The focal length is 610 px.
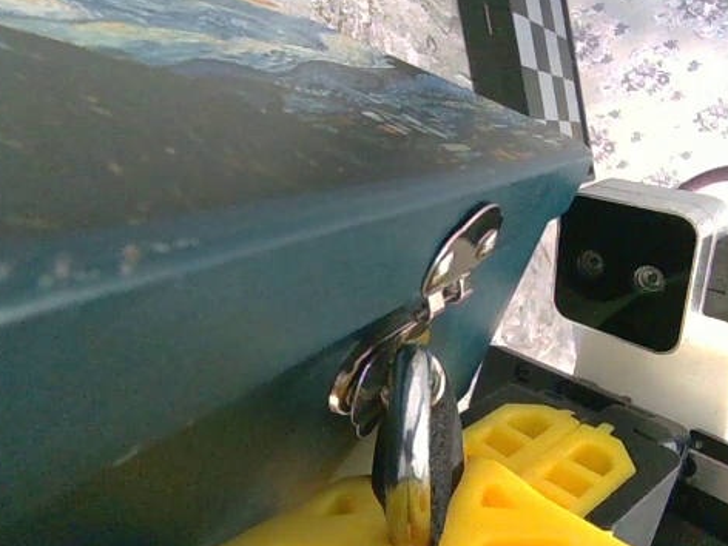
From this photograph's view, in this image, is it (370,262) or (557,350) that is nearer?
(370,262)

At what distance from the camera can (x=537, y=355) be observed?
1.723 ft

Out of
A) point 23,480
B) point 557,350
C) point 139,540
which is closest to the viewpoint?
point 23,480

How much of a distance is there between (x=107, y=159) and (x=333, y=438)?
0.189 ft

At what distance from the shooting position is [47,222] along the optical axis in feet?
0.13

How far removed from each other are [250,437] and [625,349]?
0.479 feet

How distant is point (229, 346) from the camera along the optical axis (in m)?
0.05

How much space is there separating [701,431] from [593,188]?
3.11 inches

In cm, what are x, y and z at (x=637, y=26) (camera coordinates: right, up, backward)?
(29.2, 26.3, -63.0)

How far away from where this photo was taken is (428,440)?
0.07 metres

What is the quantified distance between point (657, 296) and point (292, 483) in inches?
4.73

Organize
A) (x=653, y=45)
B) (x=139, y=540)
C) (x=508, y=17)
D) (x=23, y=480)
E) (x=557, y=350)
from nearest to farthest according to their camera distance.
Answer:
(x=23, y=480)
(x=139, y=540)
(x=508, y=17)
(x=557, y=350)
(x=653, y=45)

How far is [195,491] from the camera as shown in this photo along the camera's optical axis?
68 millimetres

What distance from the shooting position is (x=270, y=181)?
5.6 cm

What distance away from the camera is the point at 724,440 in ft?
0.55

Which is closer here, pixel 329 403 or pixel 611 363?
pixel 329 403

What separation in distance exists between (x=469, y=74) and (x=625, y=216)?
1.095ft

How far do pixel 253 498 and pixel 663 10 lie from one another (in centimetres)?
69.6

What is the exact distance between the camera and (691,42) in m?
0.60

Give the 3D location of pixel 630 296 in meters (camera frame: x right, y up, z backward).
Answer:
(0.076, -0.007, -0.168)

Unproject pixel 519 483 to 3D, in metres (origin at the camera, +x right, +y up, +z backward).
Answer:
(0.022, -0.030, -0.083)

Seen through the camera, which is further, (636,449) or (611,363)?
(611,363)

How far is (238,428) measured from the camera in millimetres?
68
